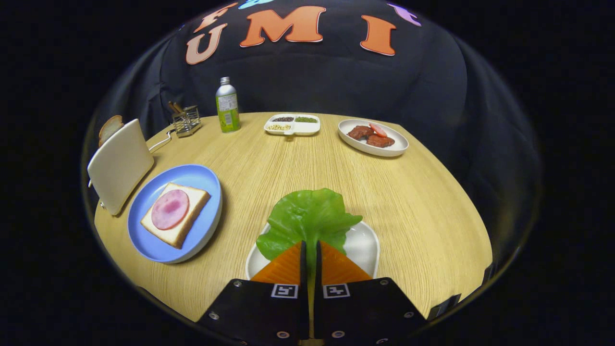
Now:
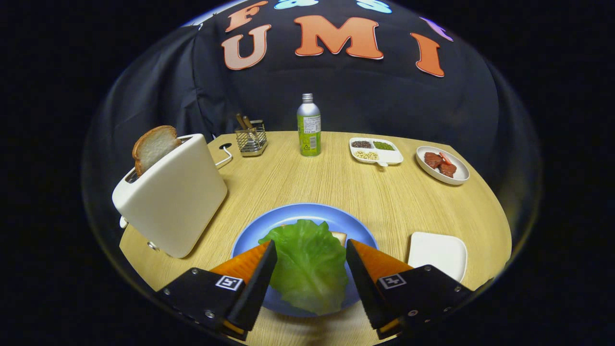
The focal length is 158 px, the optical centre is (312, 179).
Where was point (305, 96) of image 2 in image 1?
[223, 79]
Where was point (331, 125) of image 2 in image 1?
[271, 106]
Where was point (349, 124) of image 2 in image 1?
[285, 105]
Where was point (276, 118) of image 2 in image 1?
hidden
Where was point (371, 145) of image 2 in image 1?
[292, 120]
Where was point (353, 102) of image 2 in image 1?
[288, 83]
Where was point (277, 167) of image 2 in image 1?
[197, 143]
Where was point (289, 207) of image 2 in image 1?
[172, 170]
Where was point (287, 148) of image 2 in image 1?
[215, 128]
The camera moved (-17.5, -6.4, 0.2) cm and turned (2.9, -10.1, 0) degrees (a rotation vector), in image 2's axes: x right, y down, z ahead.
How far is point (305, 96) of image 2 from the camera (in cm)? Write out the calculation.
Same point in image 1: (223, 79)
Lens distortion: too large to triangulate
Depth ≈ 35.4 cm
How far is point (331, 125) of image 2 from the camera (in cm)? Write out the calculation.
Same point in image 1: (271, 106)
Lens distortion: too large to triangulate
Depth ≈ 67.9 cm
